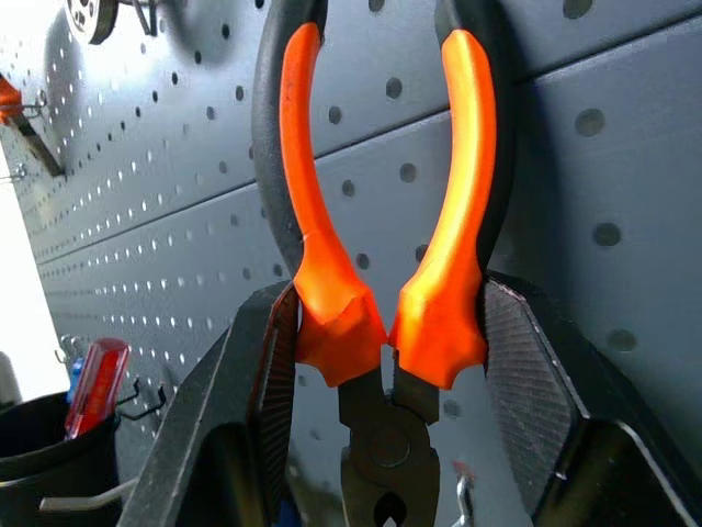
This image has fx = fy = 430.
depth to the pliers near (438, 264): 84 mm
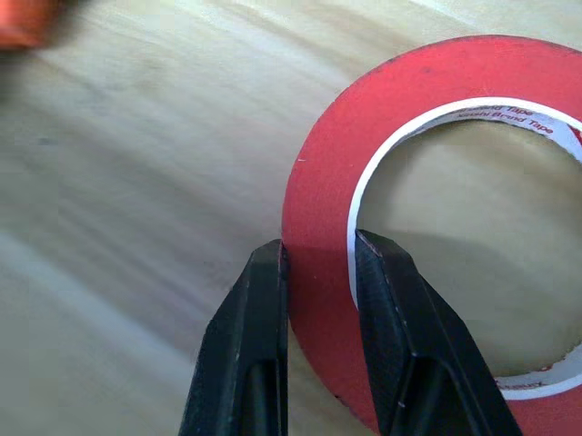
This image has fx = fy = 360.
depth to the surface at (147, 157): 117 mm
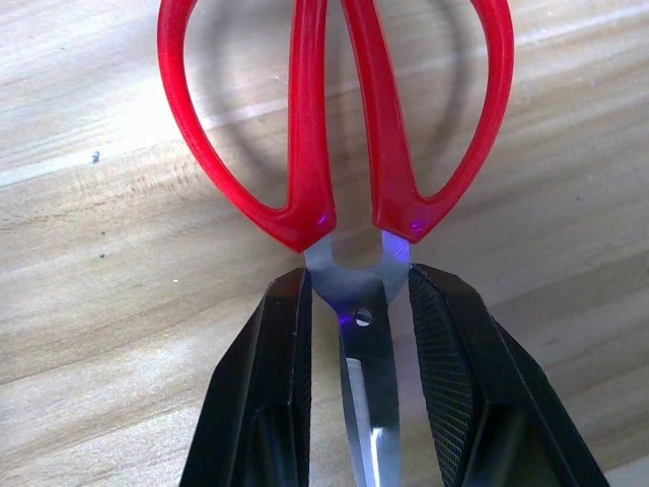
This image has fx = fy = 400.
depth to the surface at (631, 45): 123 mm
